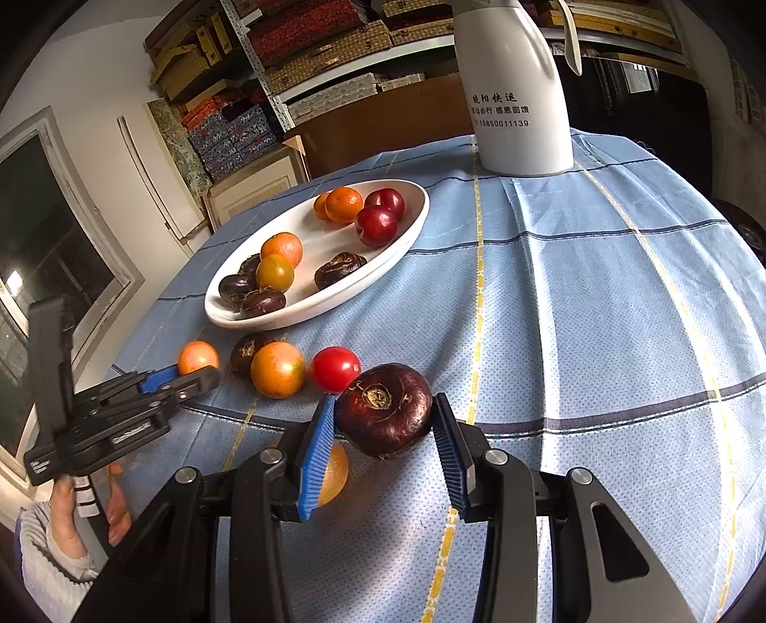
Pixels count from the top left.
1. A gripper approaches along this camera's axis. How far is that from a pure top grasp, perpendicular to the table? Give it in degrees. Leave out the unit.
50
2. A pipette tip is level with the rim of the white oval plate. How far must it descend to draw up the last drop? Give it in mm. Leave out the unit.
32
